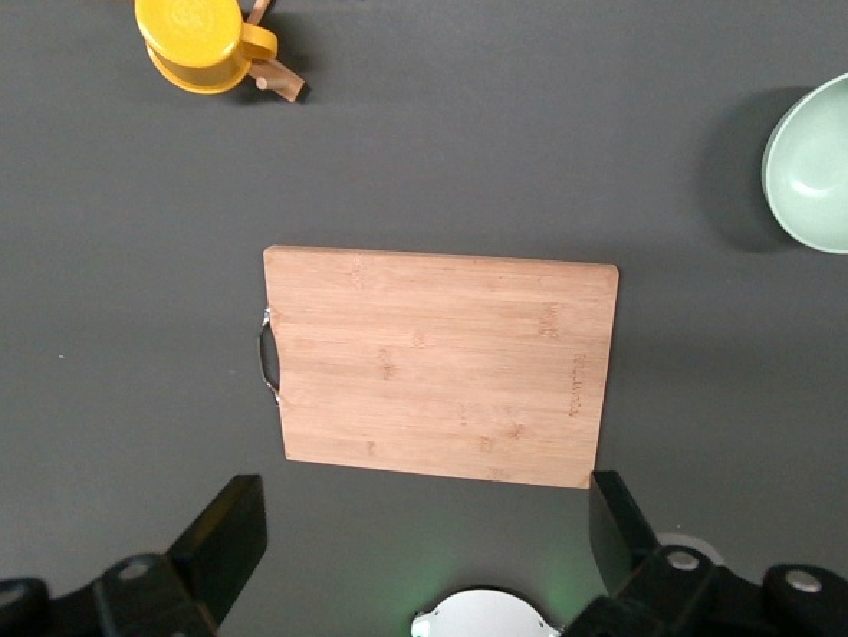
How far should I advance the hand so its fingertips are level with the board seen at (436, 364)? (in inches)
14.9
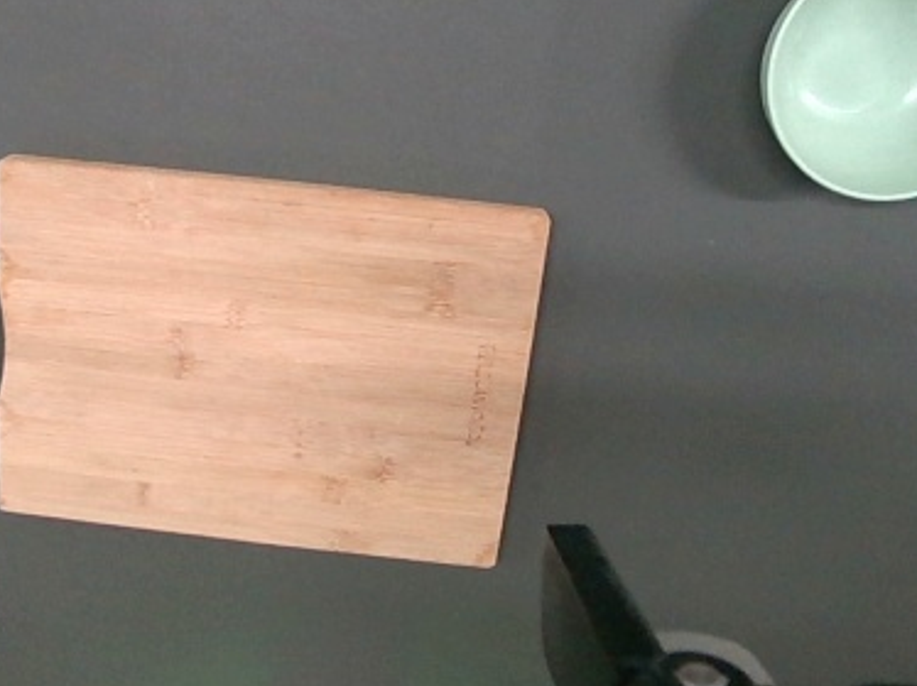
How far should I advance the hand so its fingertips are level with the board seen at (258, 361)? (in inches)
16.5
